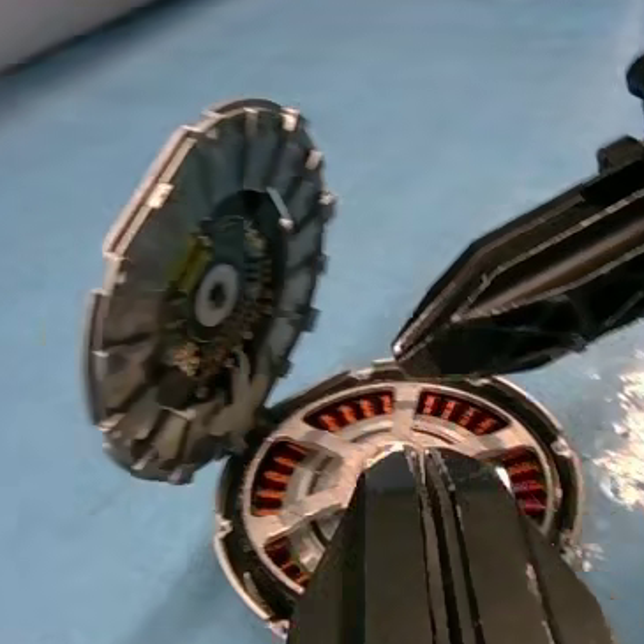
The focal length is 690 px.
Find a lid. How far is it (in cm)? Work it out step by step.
Pixel: (202, 311)
Opposite edges: (161, 478), (253, 99)
Apparent size = √((253 − 161)² + (478 − 99)²) = 390 px
Real size ≈ 8.6 cm
Depth = focal length × real size / apparent size = 690 × 8.6 / 390 = 15.2 cm
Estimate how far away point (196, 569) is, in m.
0.20
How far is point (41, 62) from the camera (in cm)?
51.3
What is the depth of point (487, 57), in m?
0.45
